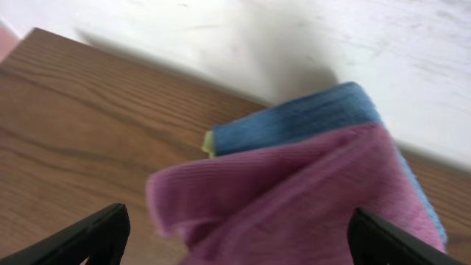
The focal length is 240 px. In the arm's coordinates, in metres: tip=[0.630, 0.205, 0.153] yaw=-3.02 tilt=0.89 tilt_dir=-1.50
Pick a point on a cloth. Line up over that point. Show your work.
Cloth: pixel (257, 205)
Where the gripper would land: (231, 225)
Offset right in the image ≈ 0.014 m
Offset up in the image ≈ 0.010 m
Image right, in the arm's axes = (cos(yaw), sin(yaw)) = (cos(-3.02), sin(-3.02)) = (-0.993, -0.121)
Image up, in the arm's axes = (-sin(yaw), cos(yaw)) = (0.121, -0.993)
Move = offset right * image right + offset up * image up = 0.014 * (-0.993, -0.121) + 0.010 * (0.121, -0.993) = (-0.013, -0.012) m
Target = tip + move = (0.630, 0.205) + (-0.013, -0.012) = (0.617, 0.193) m
Length of the move = sqrt((-0.013)^2 + (-0.012)^2) = 0.018 m
Lined up before moving (within 0.02 m)? 0.018 < 0.02, so yes
